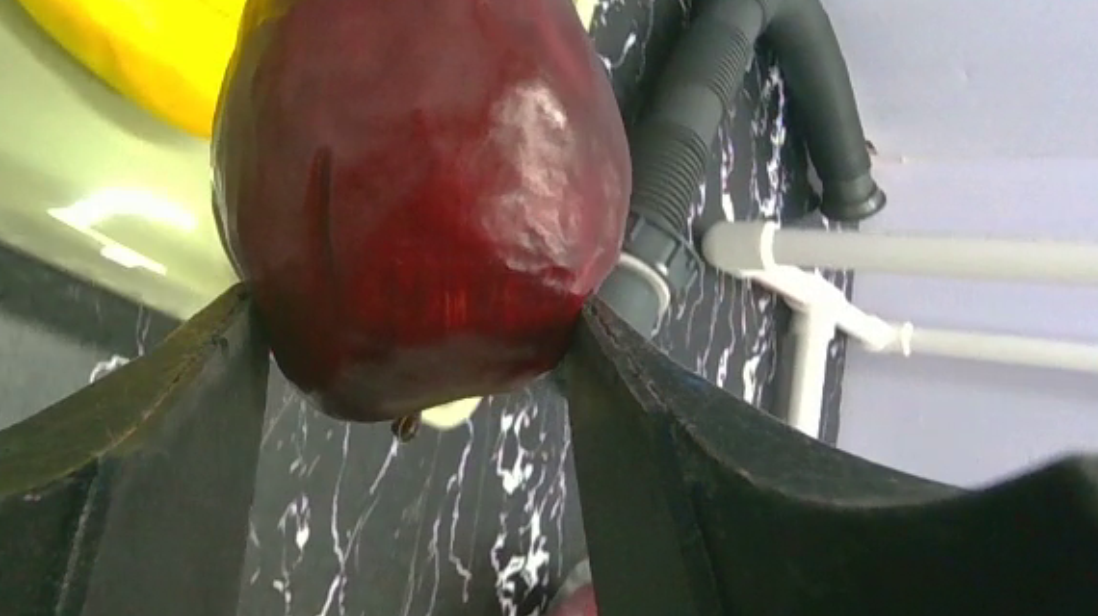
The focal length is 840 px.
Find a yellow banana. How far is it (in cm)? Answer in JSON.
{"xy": [118, 10], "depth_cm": 23.0}
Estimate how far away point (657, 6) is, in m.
0.53
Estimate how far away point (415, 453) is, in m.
0.37
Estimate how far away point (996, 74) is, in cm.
70.5
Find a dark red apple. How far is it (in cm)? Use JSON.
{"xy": [424, 172], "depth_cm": 11.4}
